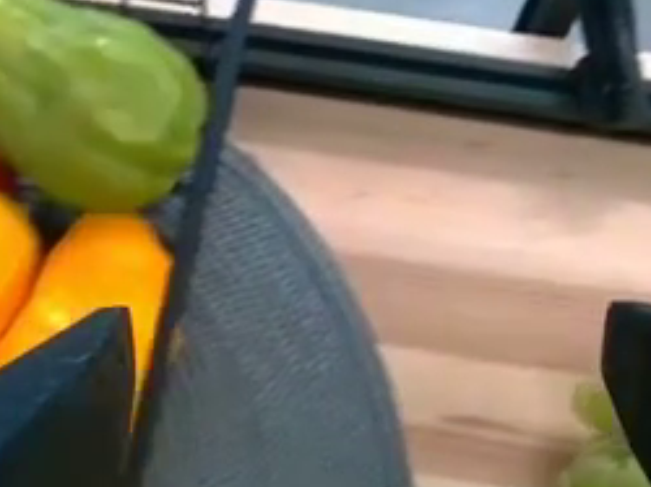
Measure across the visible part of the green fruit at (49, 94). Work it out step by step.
Physical size ≈ 6.0 cm
Opposite edges: (18, 173), (84, 9)
Apparent size = sqrt((84 - 18)^2 + (173 - 9)^2) = 177 px
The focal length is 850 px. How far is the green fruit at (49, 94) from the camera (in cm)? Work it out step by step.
Depth = focal length * physical size / apparent size = 850 * 6.0 / 177 = 28.8 cm
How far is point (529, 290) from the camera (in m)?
0.326
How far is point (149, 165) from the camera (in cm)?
28.7
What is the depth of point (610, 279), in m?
0.327
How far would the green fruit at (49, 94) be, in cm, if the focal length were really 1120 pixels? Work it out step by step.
Depth = focal length * physical size / apparent size = 1120 * 6.0 / 177 = 38.0 cm
